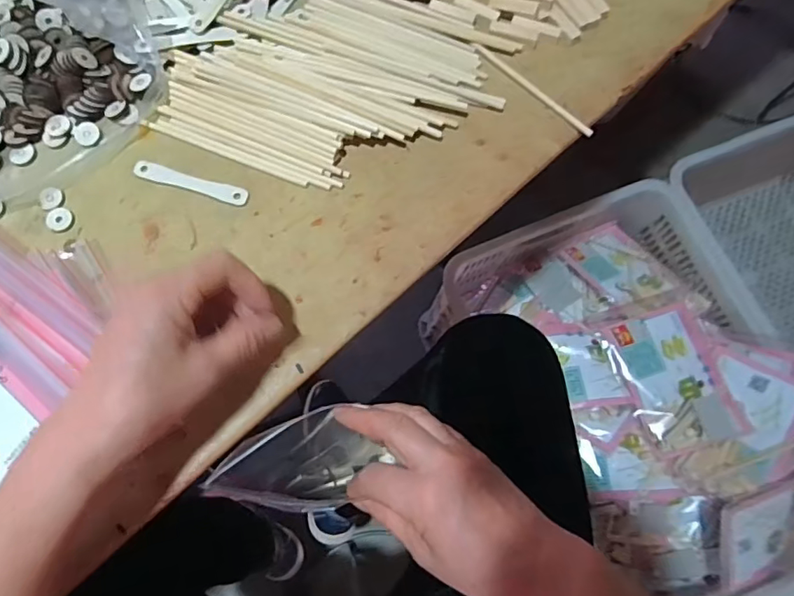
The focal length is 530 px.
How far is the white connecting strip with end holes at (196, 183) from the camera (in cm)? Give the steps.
Edges: (133, 167), (248, 200)
Physical size ≈ 9.3 cm
Apparent size = √((248 − 133)² + (200 − 167)²) = 120 px
Distance = focal length × physical size ÷ apparent size = 530 × 9.3 ÷ 120 = 41.1 cm
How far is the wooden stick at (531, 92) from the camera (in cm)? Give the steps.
Edges: (475, 45), (591, 136)
Physical size ≈ 11.8 cm
Apparent size = √((591 − 475)² + (136 − 45)²) = 147 px
Distance = focal length × physical size ÷ apparent size = 530 × 11.8 ÷ 147 = 42.5 cm
